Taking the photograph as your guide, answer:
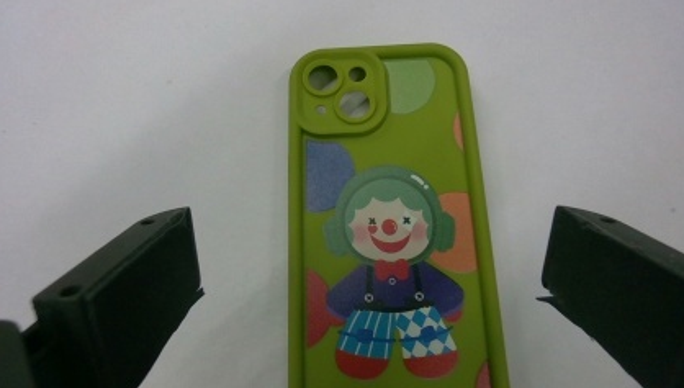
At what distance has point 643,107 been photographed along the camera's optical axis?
157mm

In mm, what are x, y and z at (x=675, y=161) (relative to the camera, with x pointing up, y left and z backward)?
(14, -142, -150)

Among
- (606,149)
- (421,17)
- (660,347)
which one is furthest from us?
(421,17)

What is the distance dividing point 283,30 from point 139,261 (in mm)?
144

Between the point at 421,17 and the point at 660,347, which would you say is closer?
the point at 660,347

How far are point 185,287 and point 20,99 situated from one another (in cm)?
16.6

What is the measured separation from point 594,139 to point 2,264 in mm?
259

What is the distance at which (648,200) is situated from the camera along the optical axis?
146 millimetres

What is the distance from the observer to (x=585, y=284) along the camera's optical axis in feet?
0.244

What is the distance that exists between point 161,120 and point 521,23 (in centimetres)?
17.8

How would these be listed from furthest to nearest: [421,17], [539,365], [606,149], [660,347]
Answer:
[421,17] > [606,149] > [539,365] > [660,347]

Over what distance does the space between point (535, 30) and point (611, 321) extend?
5.91 inches

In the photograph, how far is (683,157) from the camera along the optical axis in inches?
5.91

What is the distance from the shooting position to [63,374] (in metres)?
0.056

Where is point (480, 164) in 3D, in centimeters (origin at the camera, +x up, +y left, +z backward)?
(1.2, -5.5, -14.0)

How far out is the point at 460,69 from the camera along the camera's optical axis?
0.492ft

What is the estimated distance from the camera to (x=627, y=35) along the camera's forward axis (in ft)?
0.546

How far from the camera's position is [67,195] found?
0.156 m

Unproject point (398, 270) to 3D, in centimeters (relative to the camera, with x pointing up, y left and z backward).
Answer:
(-2.9, -2.1, -13.4)

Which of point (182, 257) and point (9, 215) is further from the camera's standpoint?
point (9, 215)

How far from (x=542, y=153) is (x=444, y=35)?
7.2cm

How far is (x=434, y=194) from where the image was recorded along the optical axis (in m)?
0.140

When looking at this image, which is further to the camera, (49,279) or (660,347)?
(49,279)
